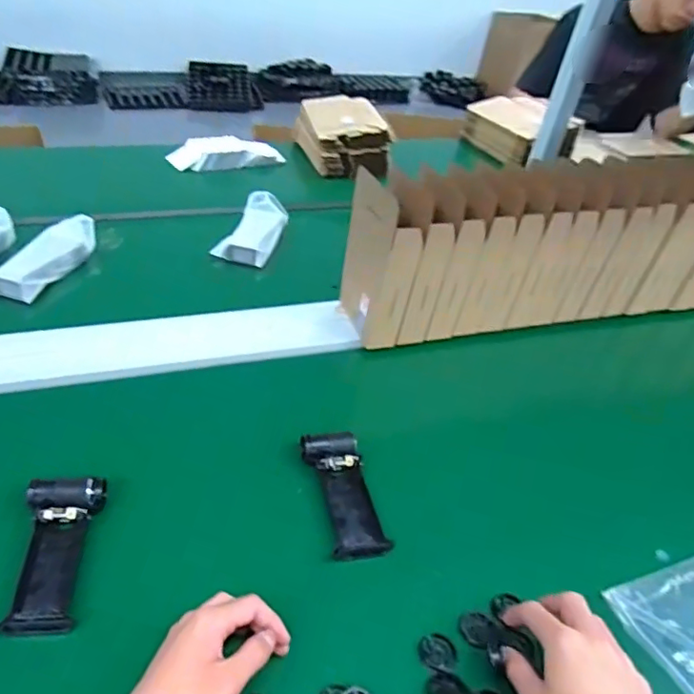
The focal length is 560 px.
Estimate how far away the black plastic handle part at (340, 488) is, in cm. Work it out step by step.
Opposite edges: (326, 433), (364, 557)
True span ≈ 14.1 cm
Span in the image = √((364 - 326)² + (557 - 433)²) = 130 px
Distance = focal length · true span / span in the image = 560 · 14.1 / 130 = 60.7 cm
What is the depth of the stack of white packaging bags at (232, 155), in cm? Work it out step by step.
Opposite edges: (165, 159), (278, 151)
True span ≈ 26.4 cm
Span in the image = √((278 - 165)² + (159 - 151)²) = 113 px
Distance = focal length · true span / span in the image = 560 · 26.4 / 113 = 130.8 cm
